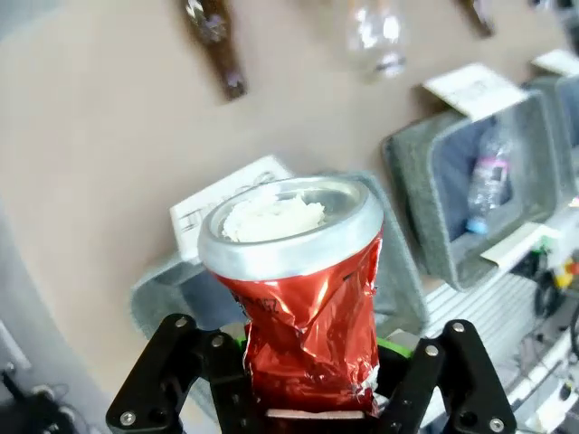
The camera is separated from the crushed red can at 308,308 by 9cm.
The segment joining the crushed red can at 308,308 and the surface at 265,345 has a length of 2cm.
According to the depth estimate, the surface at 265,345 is 10cm from the camera.
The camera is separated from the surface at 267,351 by 9cm.
